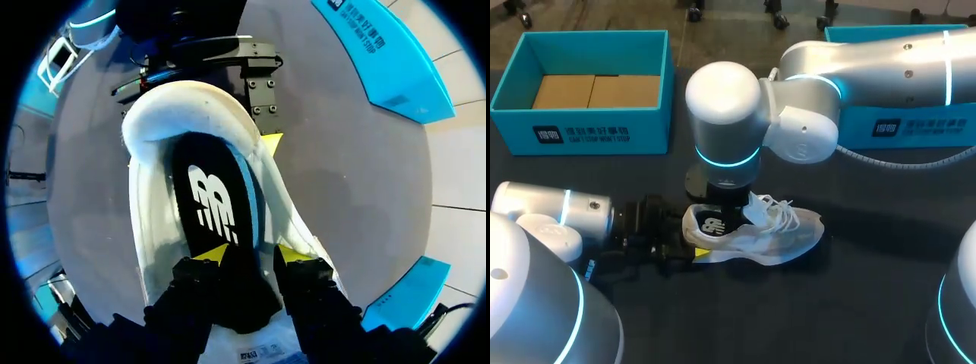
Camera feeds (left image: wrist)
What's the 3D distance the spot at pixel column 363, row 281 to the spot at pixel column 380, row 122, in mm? 282 millimetres.
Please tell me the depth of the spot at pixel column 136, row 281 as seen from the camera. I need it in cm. 14.0 centimetres.
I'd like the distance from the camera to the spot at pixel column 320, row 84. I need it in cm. 17.3 centimetres.
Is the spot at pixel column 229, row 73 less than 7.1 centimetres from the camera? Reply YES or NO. NO.
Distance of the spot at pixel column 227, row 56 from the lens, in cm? 7.8 centimetres.
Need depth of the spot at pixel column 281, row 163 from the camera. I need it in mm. 166 millimetres.
